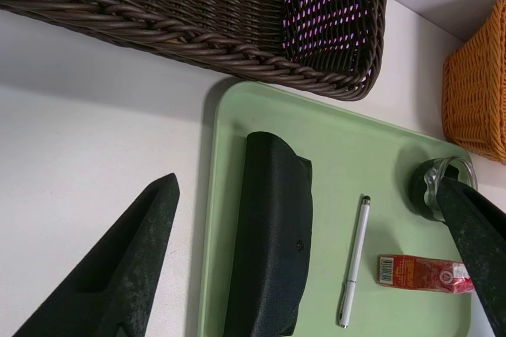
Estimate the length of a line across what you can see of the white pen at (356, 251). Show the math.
Physical size ≈ 13.8 cm
Opposite edges: (342, 327), (367, 196)
Size in pixels = √((367 - 342)² + (327 - 196)²) = 133 px
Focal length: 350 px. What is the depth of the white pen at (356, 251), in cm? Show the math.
Distance from the camera = focal length · physical size / size in pixels = 350 · 13.8 / 133 = 36.3 cm
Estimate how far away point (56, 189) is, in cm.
23.1
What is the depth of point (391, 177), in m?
0.408
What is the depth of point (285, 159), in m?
0.283
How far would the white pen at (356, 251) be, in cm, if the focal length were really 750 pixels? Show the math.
Distance from the camera = focal length · physical size / size in pixels = 750 · 13.8 / 133 = 77.8 cm
